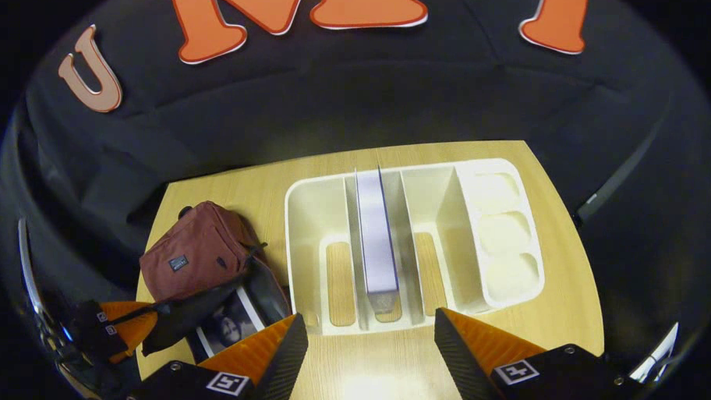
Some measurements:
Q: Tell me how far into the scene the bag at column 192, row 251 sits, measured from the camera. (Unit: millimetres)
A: 395
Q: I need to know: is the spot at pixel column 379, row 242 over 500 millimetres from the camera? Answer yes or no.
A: No
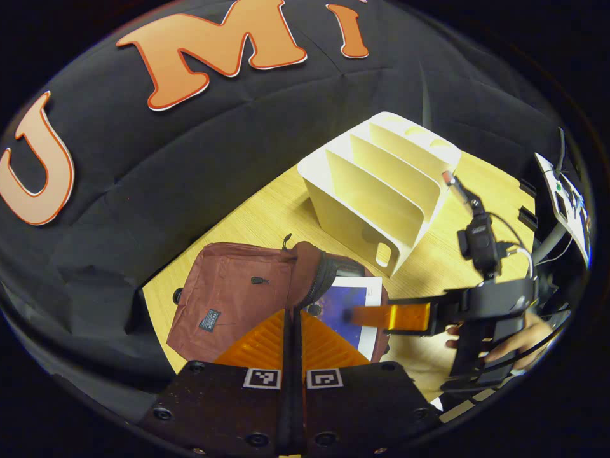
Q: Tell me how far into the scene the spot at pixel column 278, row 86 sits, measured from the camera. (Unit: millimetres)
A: 364
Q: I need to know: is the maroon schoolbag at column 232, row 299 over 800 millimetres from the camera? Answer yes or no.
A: No
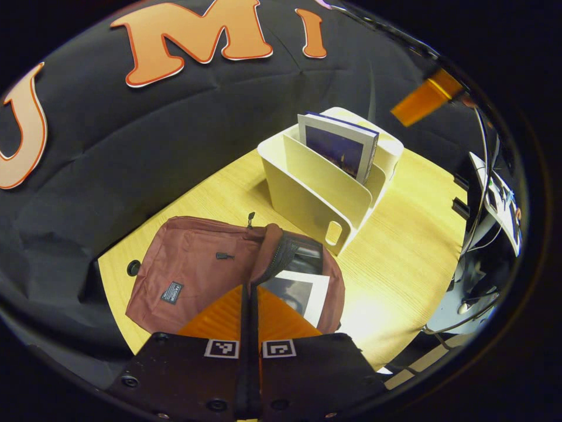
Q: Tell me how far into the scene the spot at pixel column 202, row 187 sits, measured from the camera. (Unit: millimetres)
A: 550
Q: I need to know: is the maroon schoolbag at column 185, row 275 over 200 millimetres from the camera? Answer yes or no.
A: Yes
